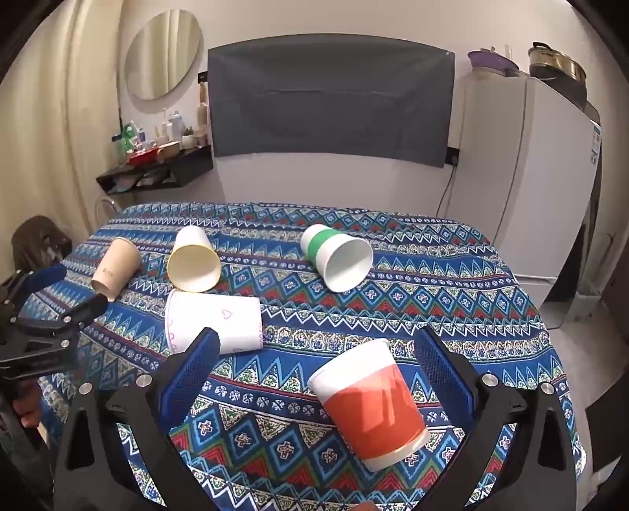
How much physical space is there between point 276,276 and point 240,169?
100.2 cm

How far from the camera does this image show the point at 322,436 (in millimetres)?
168

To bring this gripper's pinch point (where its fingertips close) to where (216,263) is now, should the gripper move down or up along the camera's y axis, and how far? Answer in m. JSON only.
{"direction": "up", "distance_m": 0.034}

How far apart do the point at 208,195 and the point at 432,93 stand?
50.60 inches

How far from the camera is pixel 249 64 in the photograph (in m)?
0.820

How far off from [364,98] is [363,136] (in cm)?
18.2

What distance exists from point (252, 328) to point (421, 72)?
1.183 m

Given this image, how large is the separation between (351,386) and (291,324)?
0.133 meters

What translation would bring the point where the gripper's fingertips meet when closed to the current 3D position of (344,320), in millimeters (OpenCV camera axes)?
(35, 33, 147)

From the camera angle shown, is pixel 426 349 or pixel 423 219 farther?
pixel 423 219

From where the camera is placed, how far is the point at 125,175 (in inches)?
36.75

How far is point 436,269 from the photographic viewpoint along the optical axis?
359 mm

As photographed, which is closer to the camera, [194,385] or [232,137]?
[194,385]

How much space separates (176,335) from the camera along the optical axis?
184 mm

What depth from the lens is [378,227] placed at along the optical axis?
1.515ft

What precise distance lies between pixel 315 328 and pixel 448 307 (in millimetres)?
185

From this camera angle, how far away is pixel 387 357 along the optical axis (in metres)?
0.165

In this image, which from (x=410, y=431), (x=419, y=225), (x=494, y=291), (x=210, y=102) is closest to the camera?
(x=410, y=431)

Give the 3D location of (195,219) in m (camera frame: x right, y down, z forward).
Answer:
(-0.263, -0.094, 0.488)

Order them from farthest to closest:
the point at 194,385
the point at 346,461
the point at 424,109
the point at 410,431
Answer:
1. the point at 424,109
2. the point at 346,461
3. the point at 410,431
4. the point at 194,385

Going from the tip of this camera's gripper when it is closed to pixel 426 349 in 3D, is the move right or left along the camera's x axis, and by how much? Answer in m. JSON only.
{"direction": "right", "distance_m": 0.050}

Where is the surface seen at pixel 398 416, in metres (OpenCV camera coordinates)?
(0.057, 0.105, 0.132)

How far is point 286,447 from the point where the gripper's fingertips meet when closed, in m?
0.125

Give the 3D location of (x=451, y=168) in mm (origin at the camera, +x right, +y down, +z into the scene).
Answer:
(677, -459, 987)

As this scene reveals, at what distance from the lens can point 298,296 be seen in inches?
12.22

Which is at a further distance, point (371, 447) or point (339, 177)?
point (339, 177)

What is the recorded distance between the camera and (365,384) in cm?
14.9
